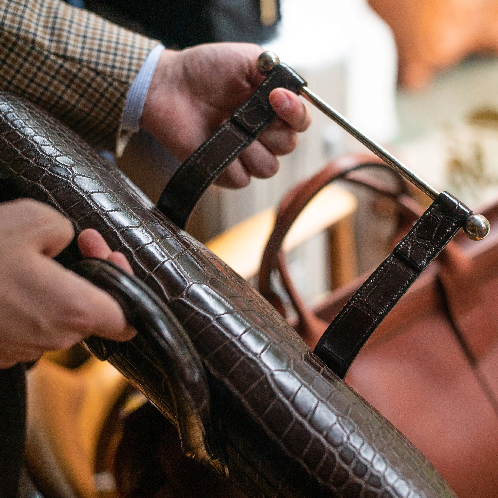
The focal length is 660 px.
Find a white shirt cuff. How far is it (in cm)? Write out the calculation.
Location: (140, 91)
Endpoints: (126, 129), (156, 45)
Apparent size = √((156 − 126)² + (129 − 45)²) = 89 px
Actual size ≈ 7.1 cm
Distance = focal length × actual size / apparent size = 660 × 7.1 / 89 = 52.7 cm
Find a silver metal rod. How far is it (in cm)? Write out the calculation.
Location: (368, 143)
Endpoints: (300, 89), (436, 197)
Apparent size = √((436 − 300)² + (197 − 89)²) = 174 px
Actual size ≈ 11.5 cm
Distance = focal length × actual size / apparent size = 660 × 11.5 / 174 = 43.6 cm
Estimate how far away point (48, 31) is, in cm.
49.2
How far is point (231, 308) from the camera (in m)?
0.38
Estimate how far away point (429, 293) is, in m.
0.61
